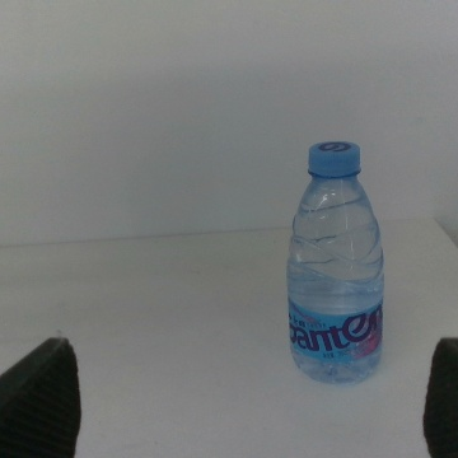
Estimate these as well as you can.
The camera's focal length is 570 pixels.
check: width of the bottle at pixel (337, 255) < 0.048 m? no
